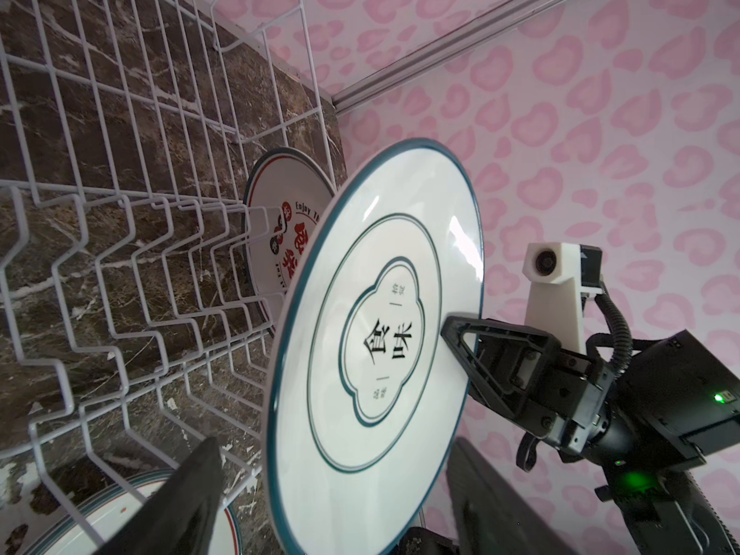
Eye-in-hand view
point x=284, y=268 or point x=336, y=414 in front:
point x=336, y=414
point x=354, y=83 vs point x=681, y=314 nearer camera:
point x=681, y=314
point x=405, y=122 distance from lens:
27.5 inches
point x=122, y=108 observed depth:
10.0 inches
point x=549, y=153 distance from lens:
24.4 inches
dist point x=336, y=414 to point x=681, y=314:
27.6 inches
